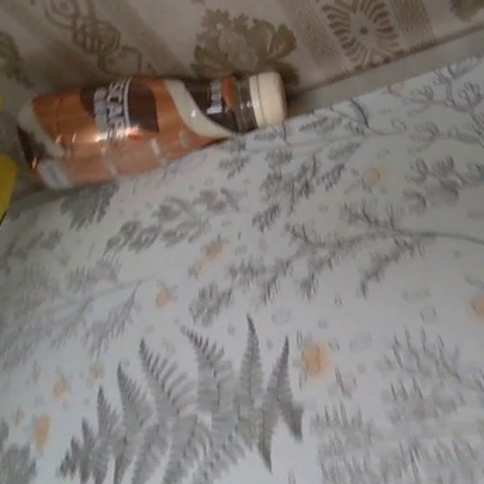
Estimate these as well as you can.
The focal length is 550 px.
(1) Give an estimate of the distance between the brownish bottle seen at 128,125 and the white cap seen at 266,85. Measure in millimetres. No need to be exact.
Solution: 85 millimetres or so.
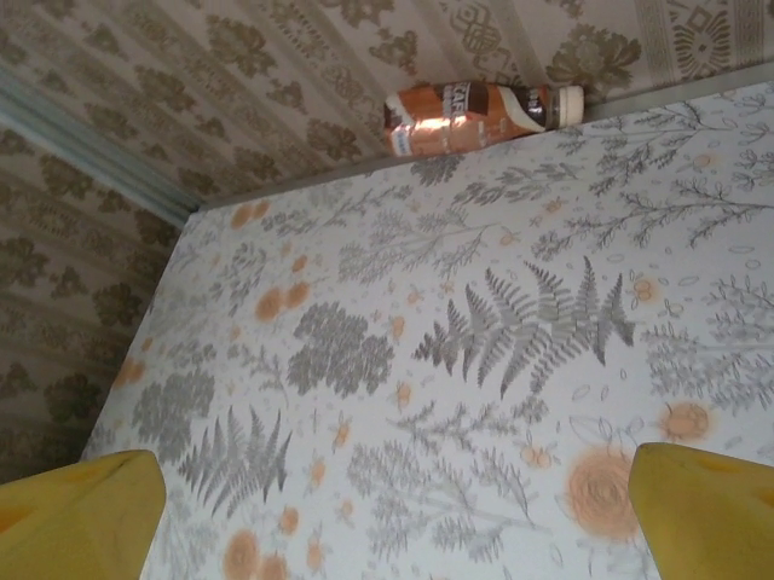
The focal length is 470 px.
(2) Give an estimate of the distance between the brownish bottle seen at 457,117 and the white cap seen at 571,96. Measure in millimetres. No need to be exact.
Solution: 91 millimetres or so.
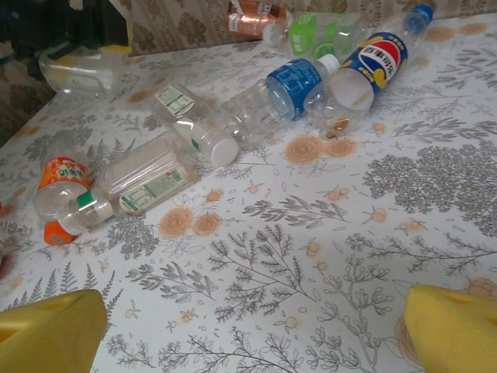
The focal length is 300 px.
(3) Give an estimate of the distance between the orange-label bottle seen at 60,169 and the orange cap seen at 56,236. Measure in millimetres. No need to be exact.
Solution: 92 millimetres or so.
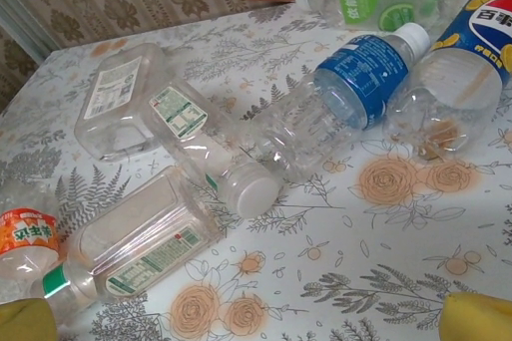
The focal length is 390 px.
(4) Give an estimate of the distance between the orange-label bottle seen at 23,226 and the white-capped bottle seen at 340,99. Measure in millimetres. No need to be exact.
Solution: 294 millimetres or so.
